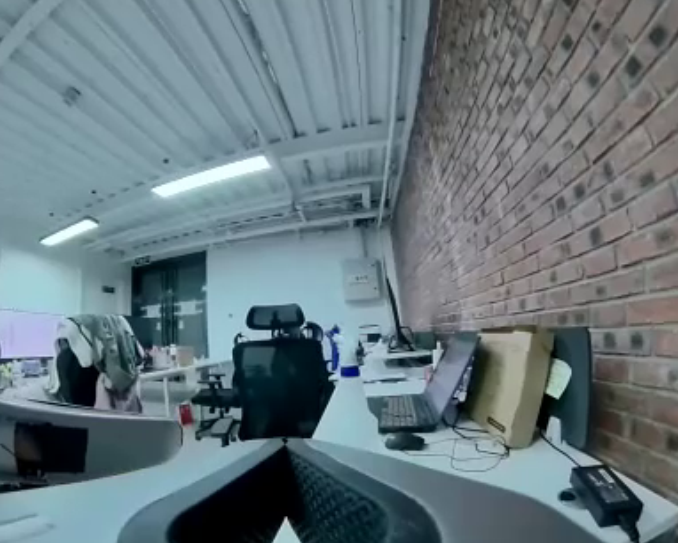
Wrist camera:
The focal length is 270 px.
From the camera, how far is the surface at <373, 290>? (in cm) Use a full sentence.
The surface at <373, 290> is at a depth of 345.4cm.

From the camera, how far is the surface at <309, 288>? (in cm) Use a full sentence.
The surface at <309, 288> is at a depth of 353.3cm.

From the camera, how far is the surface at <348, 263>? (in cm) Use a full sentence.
The surface at <348, 263> is at a depth of 354.8cm.

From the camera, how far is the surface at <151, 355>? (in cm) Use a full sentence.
The surface at <151, 355> is at a depth of 229.2cm.

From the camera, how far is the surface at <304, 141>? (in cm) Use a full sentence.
The surface at <304, 141> is at a depth of 235.1cm.

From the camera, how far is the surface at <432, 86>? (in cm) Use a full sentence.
The surface at <432, 86> is at a depth of 135.0cm.

